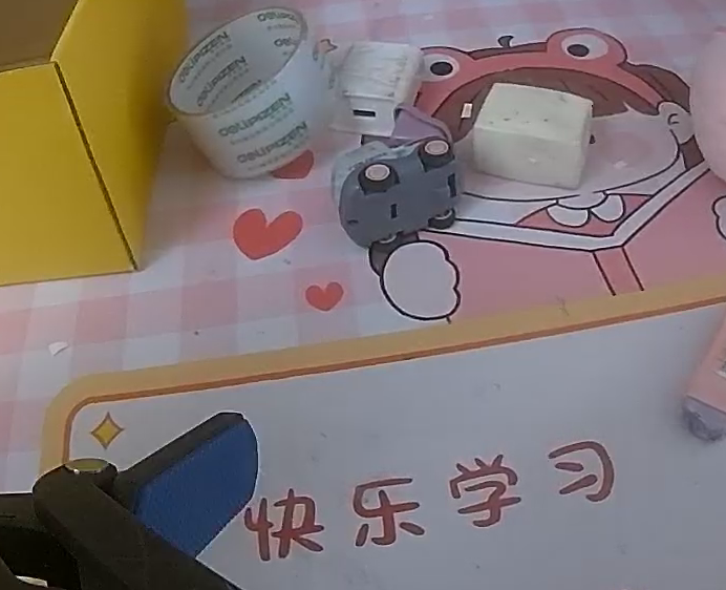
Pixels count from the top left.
Pixel (x=116, y=59) lies at roughly 344 mm from the camera.
Behind pixel (x=486, y=504), at a greater camera distance, sits pixel (x=167, y=312), by 72 mm.
The Euclidean distance from pixel (x=152, y=287) to pixel (x=442, y=573) measures 187 mm.
The depth of pixel (x=152, y=287) is 359 mm.
Relative to the camera, pixel (x=442, y=573) sits at a depth of 261 mm.
Going straight from pixel (x=486, y=504) to pixel (x=116, y=59) covers 254 mm.
